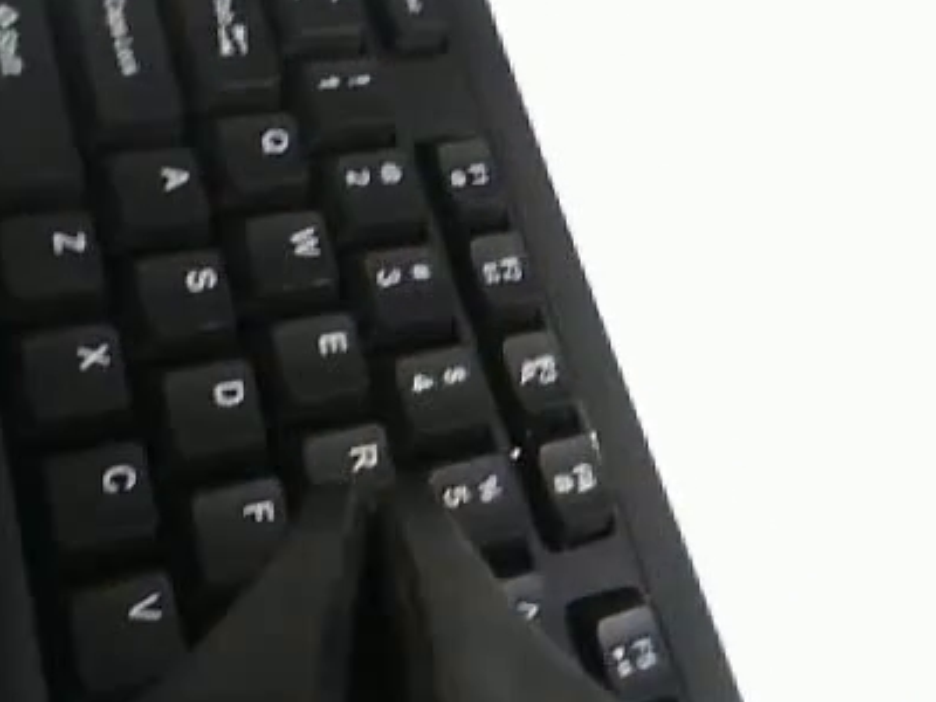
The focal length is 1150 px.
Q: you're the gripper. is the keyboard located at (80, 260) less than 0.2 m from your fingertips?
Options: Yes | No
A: Yes
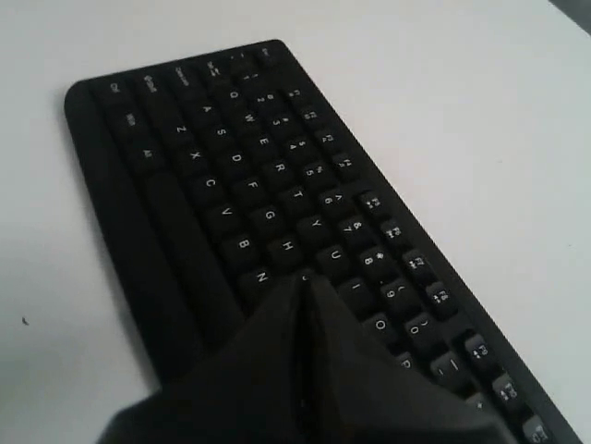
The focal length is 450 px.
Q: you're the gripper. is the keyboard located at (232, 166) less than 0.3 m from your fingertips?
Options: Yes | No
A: Yes
